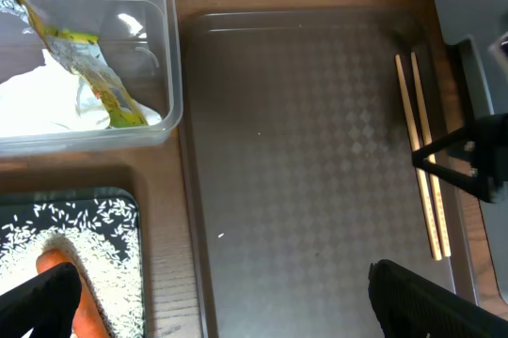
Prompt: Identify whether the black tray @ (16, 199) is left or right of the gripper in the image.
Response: left

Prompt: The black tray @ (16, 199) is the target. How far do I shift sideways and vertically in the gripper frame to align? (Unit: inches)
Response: 7.9 to the left, then 3.2 down

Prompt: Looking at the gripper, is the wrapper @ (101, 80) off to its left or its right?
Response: left

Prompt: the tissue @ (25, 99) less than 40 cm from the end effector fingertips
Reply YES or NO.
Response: YES

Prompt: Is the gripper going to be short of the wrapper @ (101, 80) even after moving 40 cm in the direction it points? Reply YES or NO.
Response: NO

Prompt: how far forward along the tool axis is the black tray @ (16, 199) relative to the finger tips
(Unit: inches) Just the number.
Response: 7.0

